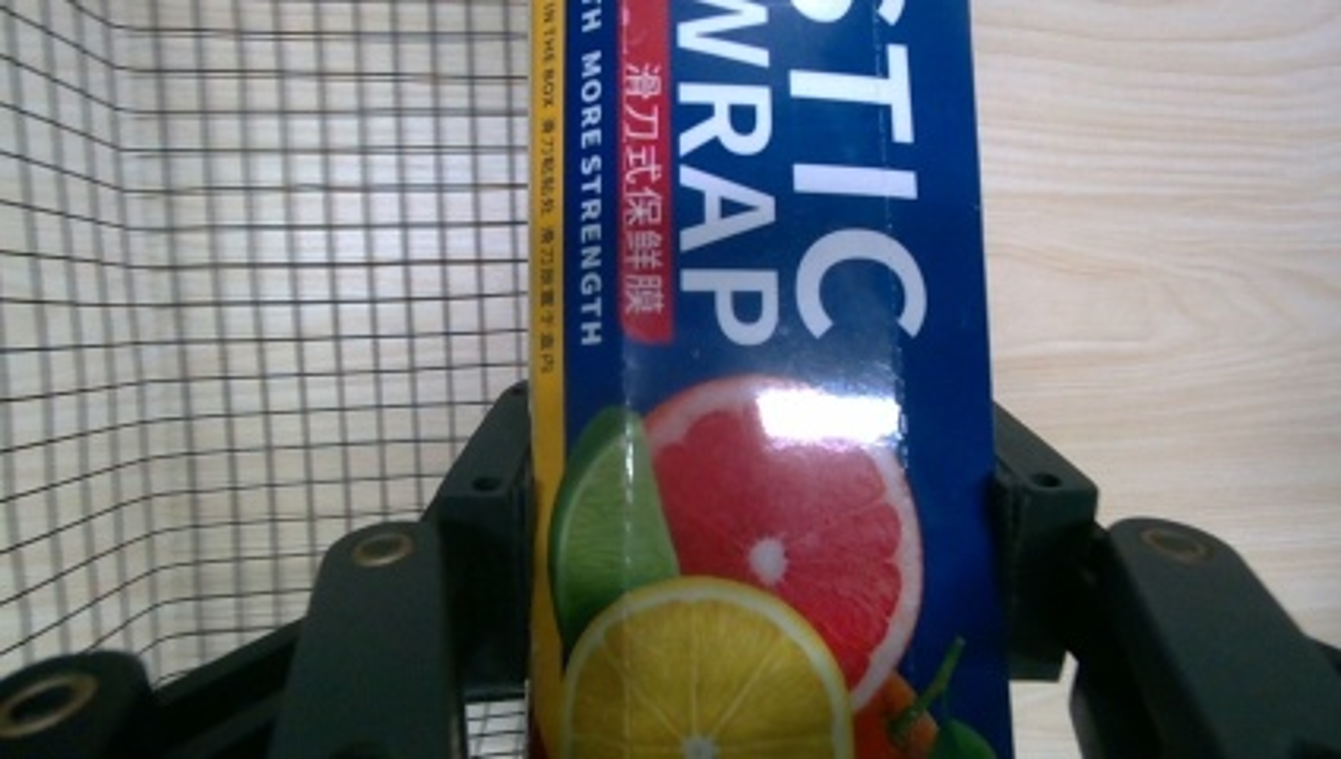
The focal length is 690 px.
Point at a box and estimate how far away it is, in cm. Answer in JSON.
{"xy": [766, 611], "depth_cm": 7.2}
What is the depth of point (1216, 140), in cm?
28.3
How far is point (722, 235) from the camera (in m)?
0.076
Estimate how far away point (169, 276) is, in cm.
23.4
